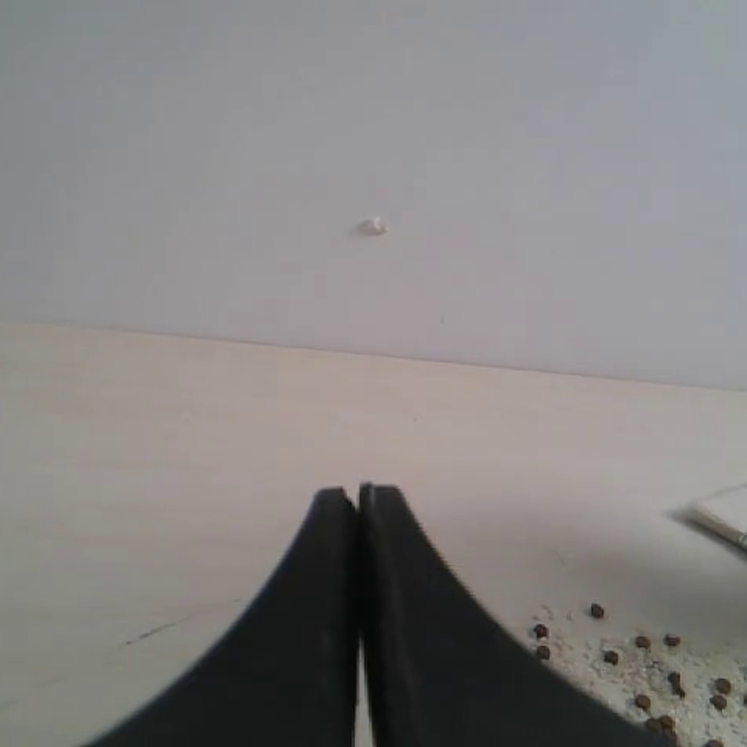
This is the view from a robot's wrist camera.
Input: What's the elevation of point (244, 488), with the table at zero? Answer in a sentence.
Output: Its height is 0.0 cm.
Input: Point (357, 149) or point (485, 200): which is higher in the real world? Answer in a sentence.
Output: Point (357, 149) is higher.
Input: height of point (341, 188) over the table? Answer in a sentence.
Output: Its height is 14.9 cm.
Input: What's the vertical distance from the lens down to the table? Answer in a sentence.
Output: It's 27.6 cm up.
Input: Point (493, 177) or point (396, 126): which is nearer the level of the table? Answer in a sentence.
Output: It's point (493, 177).
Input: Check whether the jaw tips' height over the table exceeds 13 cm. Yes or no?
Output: Yes
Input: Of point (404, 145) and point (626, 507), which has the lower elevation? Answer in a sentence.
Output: Point (626, 507) is lower.
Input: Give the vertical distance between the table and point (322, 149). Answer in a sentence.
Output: It's 17.9 cm up.
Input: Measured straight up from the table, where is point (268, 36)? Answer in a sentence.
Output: Its height is 25.7 cm.
